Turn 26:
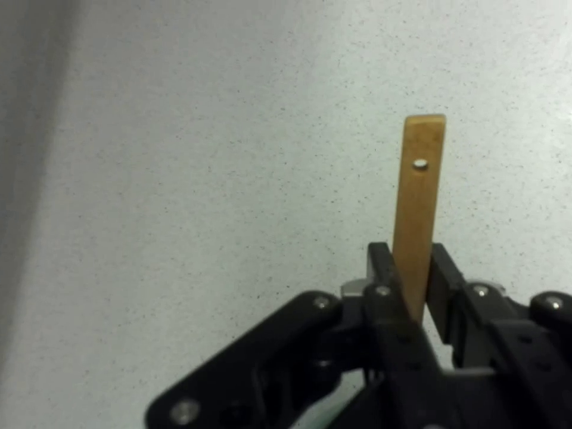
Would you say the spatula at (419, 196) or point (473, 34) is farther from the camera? point (473, 34)
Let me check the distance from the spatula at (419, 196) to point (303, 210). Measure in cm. 25.0 cm
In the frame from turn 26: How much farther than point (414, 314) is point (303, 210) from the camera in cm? 23.6 cm
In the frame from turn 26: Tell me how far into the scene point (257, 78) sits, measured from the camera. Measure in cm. 43.8 cm
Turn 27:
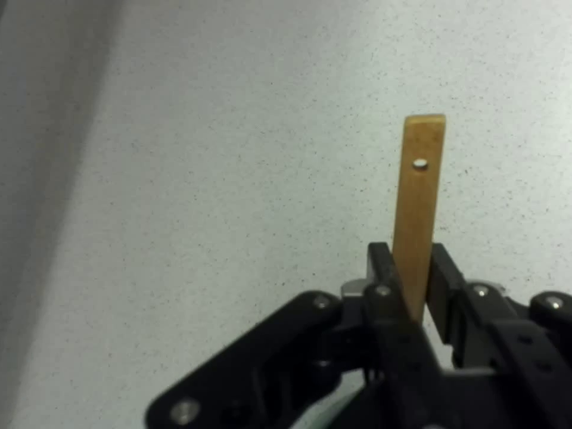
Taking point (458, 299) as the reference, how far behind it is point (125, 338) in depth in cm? 31.4 cm
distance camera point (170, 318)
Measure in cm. 42.1 cm
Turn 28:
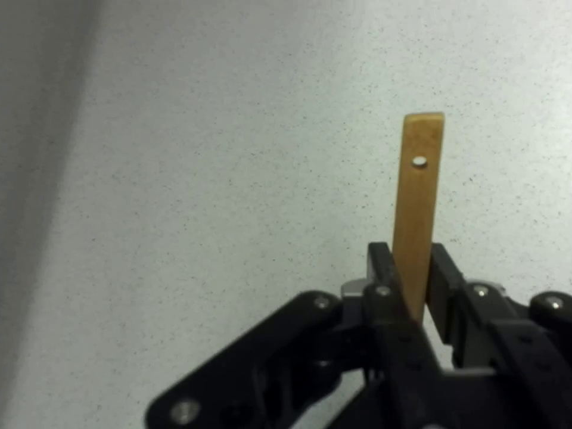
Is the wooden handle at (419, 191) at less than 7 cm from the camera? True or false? false
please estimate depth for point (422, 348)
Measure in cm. 9.2 cm
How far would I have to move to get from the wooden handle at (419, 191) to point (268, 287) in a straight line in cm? 24.6 cm
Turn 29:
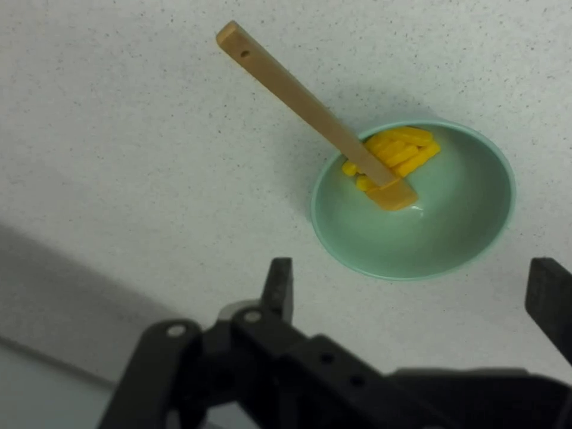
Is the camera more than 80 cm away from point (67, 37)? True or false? false
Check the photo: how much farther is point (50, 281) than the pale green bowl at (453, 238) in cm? 16.5 cm
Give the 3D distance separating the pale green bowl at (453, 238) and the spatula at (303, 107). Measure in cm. 24.2 cm
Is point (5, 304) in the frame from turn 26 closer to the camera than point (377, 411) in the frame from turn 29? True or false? false
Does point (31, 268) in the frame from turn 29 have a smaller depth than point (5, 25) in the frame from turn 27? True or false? false
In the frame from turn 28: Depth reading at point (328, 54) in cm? 41.9 cm
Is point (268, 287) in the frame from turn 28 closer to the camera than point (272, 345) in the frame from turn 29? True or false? false
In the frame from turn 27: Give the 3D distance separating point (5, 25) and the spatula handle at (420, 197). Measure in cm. 53.8 cm
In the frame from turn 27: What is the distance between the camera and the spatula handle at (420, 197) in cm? 14.2 cm
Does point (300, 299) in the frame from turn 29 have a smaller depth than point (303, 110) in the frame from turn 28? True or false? false
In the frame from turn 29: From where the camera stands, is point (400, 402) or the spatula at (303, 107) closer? point (400, 402)
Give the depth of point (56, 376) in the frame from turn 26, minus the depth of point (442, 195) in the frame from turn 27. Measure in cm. 10.8 cm
